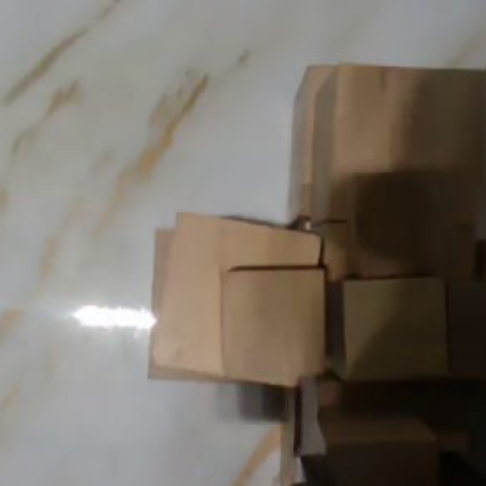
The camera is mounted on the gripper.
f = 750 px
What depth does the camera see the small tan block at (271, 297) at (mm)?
About 235 mm from the camera.
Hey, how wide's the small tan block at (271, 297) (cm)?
Something like 3.2 cm.
